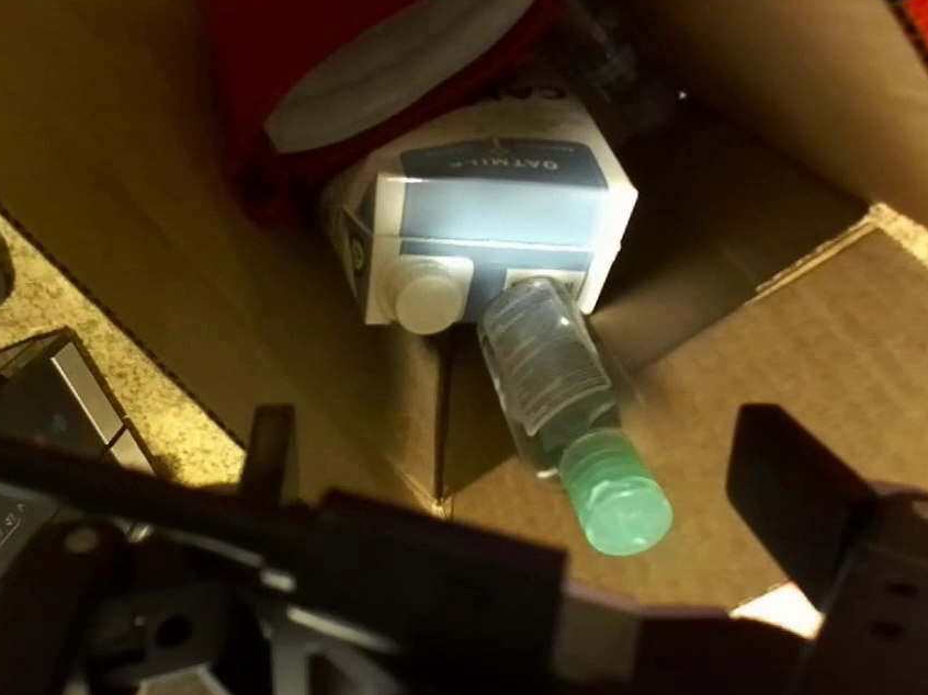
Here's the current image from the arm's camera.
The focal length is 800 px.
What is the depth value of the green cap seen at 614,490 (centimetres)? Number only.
20.6
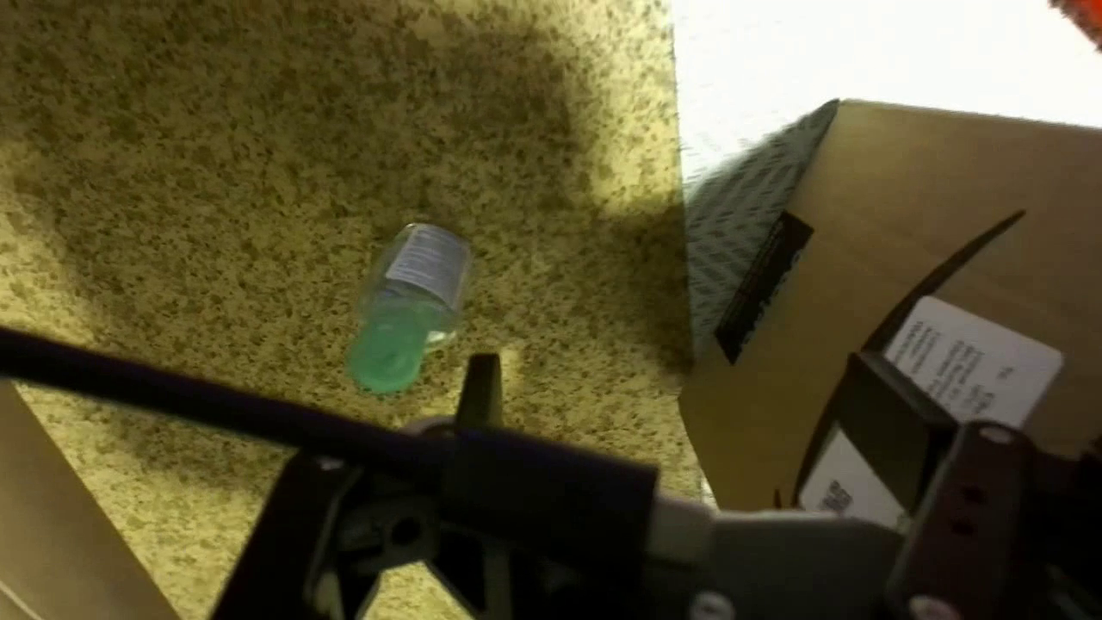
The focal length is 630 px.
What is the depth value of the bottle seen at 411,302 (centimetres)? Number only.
22.4
